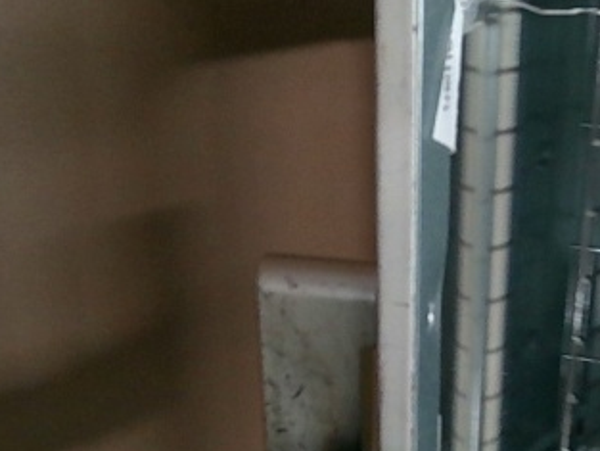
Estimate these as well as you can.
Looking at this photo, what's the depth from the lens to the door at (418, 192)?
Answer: I'd say 0.131 m.
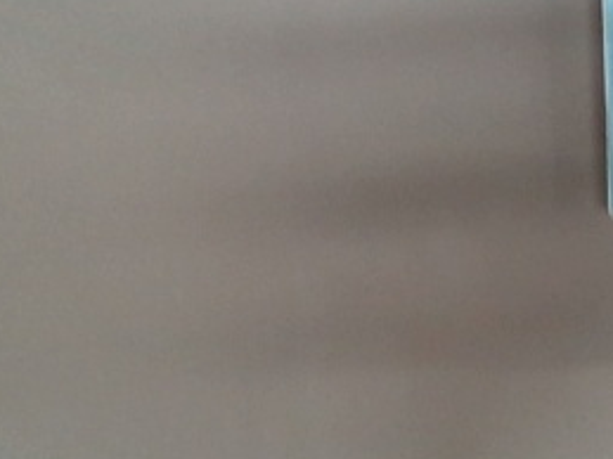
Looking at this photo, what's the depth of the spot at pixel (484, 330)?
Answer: I'd say 0.617 m.
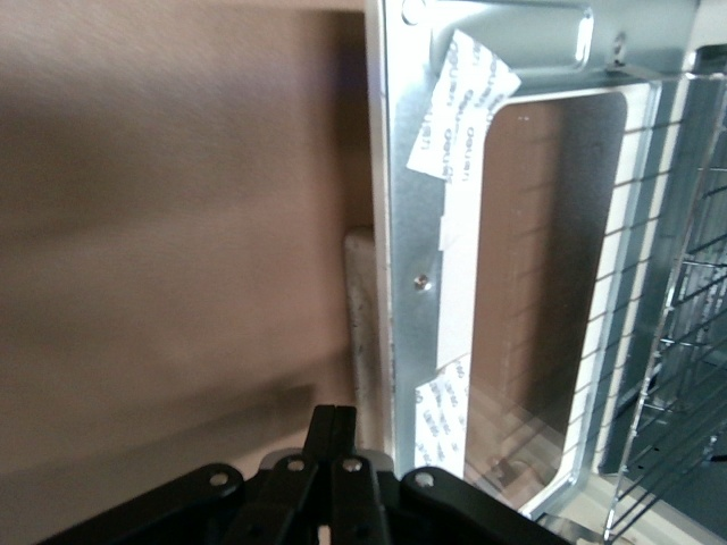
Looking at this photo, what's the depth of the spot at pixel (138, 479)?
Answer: I'd say 0.142 m.
